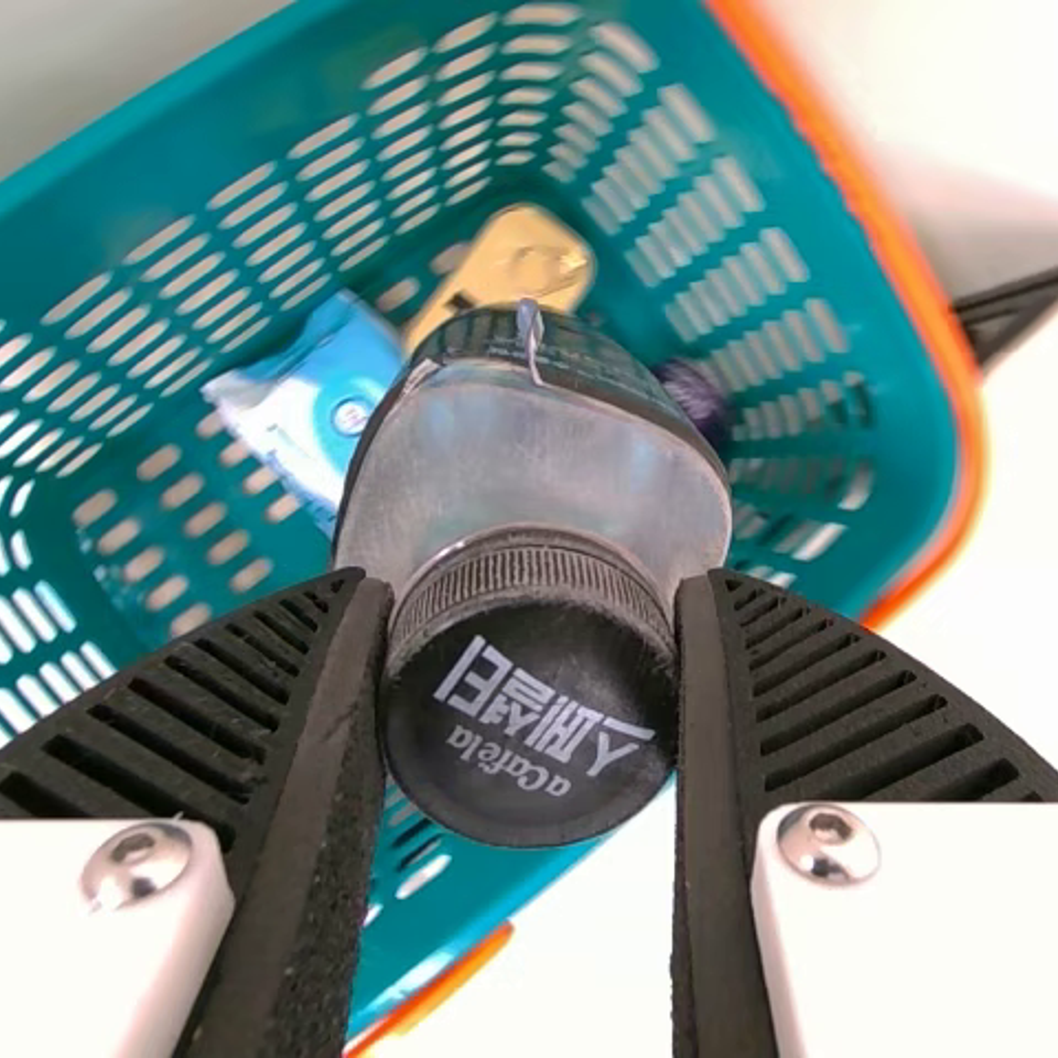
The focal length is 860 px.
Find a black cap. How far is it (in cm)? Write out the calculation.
Position in the image: (530, 704)
Edges: (527, 530), (527, 845)
Size in the image = 845 − 530 = 315 px
Real size ≈ 4.2 cm
Distance = focal length × real size / size in the image = 860 × 4.2 / 315 = 11.5 cm
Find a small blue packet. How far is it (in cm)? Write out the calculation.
Position in the image: (298, 406)
Edges: (265, 462), (397, 339)
Size in the image = √((397 − 265)² + (462 − 339)²) = 180 px
Real size ≈ 8.5 cm
Distance = focal length × real size / size in the image = 860 × 8.5 / 180 = 40.6 cm
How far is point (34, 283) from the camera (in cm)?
26.7
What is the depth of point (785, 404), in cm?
41.2
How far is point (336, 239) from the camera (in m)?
0.381
